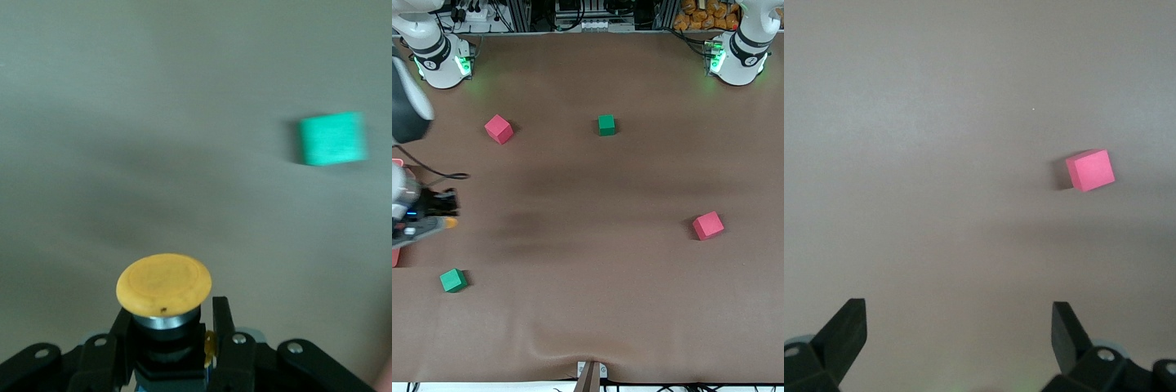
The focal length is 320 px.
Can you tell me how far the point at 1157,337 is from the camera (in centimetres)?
67.4

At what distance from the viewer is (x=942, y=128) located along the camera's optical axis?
0.609 meters

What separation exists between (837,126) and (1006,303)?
0.493 m

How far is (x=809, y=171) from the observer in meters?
0.625

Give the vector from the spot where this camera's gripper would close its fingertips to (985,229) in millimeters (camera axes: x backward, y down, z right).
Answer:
(-476, 4, 21)

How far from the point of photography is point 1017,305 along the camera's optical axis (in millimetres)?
665

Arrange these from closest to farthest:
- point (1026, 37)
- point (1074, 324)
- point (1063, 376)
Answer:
point (1063, 376)
point (1074, 324)
point (1026, 37)

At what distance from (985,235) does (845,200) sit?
292 mm

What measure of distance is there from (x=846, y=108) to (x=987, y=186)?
31.1 centimetres

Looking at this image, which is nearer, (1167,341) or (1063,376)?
(1063,376)

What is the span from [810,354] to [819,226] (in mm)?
606

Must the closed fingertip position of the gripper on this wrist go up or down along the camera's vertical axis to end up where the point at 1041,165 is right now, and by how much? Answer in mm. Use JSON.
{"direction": "up", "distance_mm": 124}

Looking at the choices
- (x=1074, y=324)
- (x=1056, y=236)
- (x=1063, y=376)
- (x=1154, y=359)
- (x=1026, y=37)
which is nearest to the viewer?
(x=1063, y=376)

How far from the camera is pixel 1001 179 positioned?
62.3cm

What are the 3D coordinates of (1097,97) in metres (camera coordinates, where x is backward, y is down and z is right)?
(-0.596, -0.185, 0.221)

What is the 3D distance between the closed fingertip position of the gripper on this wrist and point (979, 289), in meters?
0.514

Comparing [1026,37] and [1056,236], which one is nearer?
[1026,37]

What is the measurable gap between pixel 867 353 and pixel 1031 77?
2.208 feet

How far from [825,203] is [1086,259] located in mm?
542

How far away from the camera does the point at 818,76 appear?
0.597 m

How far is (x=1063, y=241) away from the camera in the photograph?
2.105 feet

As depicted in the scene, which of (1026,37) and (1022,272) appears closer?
(1026,37)

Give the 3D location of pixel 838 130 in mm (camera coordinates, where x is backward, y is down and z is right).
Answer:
(-612, -126, -275)

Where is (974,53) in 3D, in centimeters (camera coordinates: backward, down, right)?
(-58.6, -26.4, -1.0)

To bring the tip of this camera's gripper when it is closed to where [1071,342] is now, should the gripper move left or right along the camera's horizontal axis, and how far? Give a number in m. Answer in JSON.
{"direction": "right", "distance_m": 0.045}

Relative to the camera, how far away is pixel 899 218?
638 millimetres

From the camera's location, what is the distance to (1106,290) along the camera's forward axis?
2.158 feet
